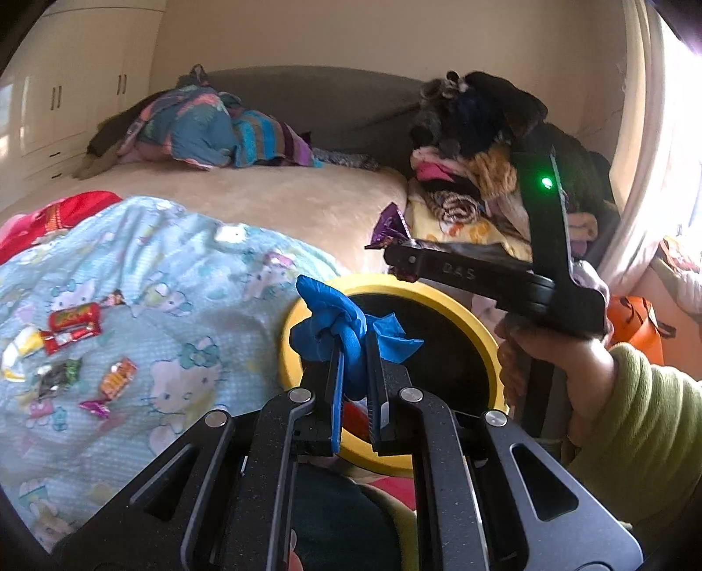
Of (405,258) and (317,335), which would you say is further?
(405,258)

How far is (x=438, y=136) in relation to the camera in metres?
0.915

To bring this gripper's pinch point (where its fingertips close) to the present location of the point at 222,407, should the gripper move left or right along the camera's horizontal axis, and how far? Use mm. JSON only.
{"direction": "left", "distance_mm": 113}

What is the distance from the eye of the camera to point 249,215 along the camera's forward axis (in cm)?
60.3

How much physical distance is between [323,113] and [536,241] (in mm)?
1639

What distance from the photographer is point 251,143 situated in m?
1.001

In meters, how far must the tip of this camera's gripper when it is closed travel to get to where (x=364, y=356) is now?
0.025

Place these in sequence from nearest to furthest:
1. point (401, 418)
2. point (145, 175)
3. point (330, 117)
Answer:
point (401, 418)
point (145, 175)
point (330, 117)

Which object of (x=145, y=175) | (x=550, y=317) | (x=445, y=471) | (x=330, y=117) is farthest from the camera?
(x=330, y=117)

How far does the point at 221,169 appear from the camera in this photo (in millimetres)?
976

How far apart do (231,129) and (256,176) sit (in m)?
0.328

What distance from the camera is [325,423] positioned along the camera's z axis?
0.068 m

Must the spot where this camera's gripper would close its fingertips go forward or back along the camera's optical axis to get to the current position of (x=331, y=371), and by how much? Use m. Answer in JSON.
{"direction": "back", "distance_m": 0.041}

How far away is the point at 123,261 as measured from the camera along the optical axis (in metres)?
0.324

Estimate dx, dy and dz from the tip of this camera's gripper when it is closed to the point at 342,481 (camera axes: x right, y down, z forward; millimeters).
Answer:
(-8, 150, 66)

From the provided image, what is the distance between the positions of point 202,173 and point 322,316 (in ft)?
3.539

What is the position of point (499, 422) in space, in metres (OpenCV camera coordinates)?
(0.042, 0.040, 0.061)

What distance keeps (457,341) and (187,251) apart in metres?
0.442

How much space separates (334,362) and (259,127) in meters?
1.239

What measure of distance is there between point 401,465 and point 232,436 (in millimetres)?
168

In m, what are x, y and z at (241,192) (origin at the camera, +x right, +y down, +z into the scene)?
(-0.333, -0.265, 0.746)

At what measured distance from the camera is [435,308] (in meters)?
0.378

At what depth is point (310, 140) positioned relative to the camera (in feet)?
4.895

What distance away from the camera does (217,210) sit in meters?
0.613

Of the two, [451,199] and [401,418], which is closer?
[401,418]

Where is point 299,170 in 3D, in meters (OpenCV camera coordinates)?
(-0.217, -0.459, 1.061)

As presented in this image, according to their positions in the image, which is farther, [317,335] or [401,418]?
[317,335]
